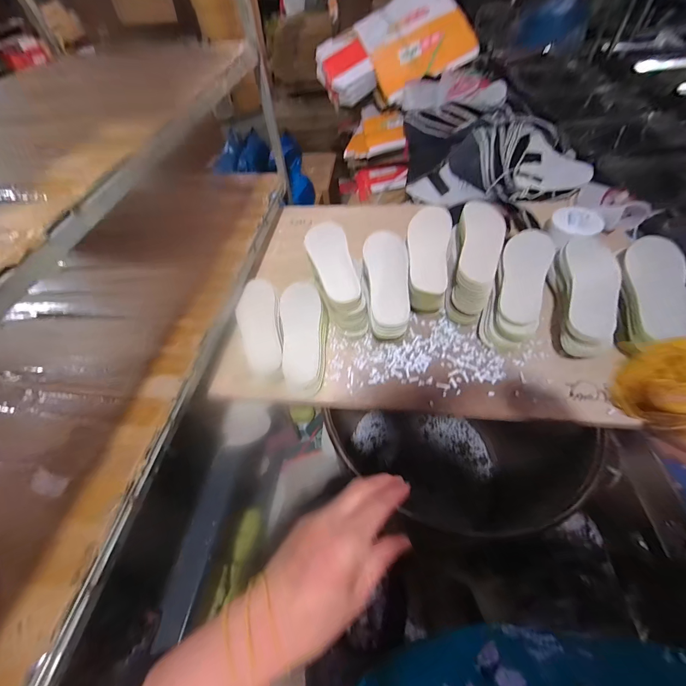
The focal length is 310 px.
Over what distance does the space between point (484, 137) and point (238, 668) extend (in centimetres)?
108.4

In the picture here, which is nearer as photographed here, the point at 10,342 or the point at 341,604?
the point at 341,604

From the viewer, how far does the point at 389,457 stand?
1104 mm

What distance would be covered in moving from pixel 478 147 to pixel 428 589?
1.124m

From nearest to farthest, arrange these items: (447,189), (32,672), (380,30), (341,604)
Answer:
(341,604) → (32,672) → (447,189) → (380,30)

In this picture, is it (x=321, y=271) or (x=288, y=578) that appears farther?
(x=321, y=271)

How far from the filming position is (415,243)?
2.005ft

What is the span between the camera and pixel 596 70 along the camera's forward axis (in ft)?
5.592

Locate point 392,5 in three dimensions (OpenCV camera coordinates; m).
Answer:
(0.172, -1.162, 1.070)

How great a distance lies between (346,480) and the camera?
107.8 centimetres

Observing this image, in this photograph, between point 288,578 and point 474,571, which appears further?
point 474,571

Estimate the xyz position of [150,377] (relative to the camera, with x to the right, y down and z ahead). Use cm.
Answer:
(-32.4, 5.8, 52.3)

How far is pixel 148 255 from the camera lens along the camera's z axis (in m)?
0.748

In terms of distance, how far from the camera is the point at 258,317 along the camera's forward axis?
0.645m

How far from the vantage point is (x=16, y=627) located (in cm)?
34.1

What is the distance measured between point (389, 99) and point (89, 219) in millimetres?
1068

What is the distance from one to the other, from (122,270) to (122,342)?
0.169 metres

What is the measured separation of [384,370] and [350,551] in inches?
15.92

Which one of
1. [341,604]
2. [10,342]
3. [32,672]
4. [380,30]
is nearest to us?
[341,604]

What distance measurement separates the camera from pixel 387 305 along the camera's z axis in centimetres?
55.4

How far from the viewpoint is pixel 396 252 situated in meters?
0.611

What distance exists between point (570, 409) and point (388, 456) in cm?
68.9

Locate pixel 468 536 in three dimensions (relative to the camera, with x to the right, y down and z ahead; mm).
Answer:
(380, 586, 942)
